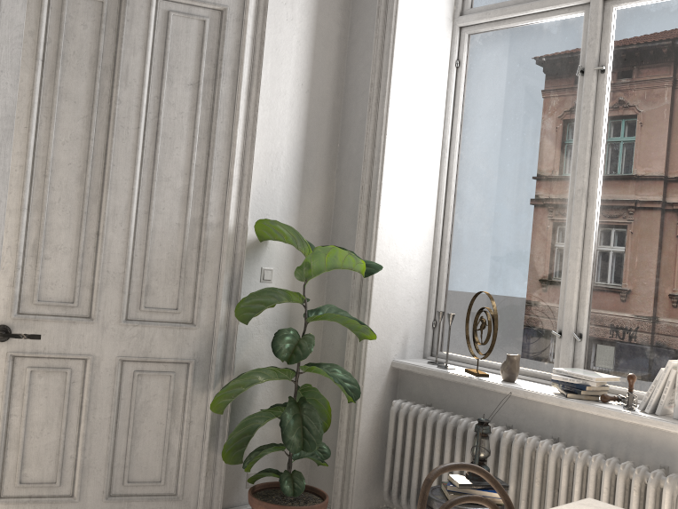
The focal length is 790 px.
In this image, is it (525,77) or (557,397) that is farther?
(525,77)

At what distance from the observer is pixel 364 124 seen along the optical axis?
4.30 m

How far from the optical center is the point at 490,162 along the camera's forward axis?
4290mm

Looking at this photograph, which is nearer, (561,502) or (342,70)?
(561,502)

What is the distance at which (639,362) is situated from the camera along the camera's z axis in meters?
3.61

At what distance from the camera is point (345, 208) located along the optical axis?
4.36 meters

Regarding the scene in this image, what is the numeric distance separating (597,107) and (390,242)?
4.10ft

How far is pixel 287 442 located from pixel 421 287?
1.28 metres

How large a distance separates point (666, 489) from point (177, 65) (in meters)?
2.88

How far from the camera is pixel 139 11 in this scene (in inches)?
149

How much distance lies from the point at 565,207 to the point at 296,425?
1.70m

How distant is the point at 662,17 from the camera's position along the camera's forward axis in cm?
363

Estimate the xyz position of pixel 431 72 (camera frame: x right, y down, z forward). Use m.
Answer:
(0.52, -1.02, 4.38)

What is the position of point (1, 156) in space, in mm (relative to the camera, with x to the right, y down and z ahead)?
(-1382, -400, 3202)

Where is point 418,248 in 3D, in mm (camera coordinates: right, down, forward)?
(444, -35, 4404)

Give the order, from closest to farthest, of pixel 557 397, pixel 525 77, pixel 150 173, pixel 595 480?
pixel 595 480, pixel 557 397, pixel 150 173, pixel 525 77

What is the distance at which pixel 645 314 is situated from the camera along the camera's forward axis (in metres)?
3.61

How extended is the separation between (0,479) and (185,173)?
1.67m

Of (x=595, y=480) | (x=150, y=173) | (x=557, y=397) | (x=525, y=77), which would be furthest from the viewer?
(x=525, y=77)

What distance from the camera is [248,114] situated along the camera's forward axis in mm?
3985

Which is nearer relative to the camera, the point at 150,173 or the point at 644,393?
the point at 644,393

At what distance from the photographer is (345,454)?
422cm

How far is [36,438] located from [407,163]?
233 centimetres
